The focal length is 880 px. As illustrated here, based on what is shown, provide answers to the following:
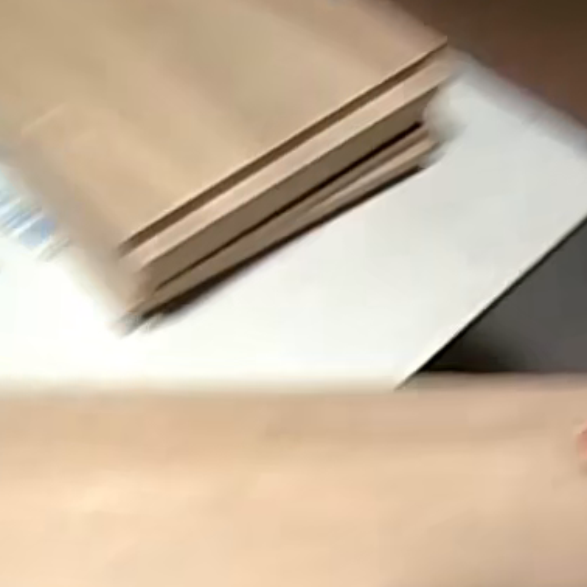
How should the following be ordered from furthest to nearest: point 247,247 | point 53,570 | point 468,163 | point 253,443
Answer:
point 468,163, point 247,247, point 253,443, point 53,570

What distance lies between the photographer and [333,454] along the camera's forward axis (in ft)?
1.537

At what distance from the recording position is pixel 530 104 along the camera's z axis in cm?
62.8

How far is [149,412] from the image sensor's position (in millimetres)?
462

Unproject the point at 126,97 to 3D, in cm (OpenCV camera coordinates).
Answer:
(-9.6, -11.3, 49.6)

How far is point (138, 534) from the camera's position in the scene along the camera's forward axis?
0.427 metres

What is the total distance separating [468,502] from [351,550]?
67 mm

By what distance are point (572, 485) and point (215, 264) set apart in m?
0.221

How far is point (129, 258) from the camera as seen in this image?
0.448 metres

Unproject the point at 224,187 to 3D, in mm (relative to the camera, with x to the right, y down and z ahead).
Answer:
(-38, -58, 474)

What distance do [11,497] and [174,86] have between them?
0.244m

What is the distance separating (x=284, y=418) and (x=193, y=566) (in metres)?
0.093

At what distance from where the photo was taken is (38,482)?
0.435 m

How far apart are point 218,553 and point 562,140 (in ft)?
1.247

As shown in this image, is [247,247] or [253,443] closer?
[253,443]

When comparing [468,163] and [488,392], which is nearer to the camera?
[488,392]

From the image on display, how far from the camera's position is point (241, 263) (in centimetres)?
53.2

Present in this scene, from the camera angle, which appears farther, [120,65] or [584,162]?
[584,162]

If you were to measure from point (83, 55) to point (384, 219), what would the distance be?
0.220m

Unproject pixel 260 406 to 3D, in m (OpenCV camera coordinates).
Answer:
(-0.019, 0.060, 0.476)

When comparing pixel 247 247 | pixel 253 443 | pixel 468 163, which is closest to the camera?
pixel 253 443

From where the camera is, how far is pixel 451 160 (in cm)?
61.7

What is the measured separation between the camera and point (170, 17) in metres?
0.537
